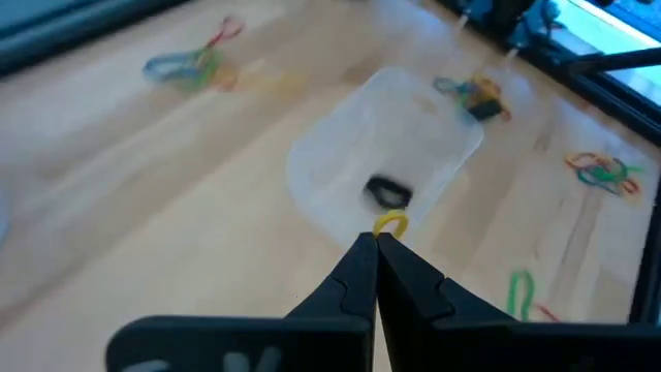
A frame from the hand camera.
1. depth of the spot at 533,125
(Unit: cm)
51.9cm
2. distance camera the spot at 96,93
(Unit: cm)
38.2cm
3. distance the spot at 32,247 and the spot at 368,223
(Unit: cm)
31.7cm
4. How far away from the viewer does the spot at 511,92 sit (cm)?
54.8cm
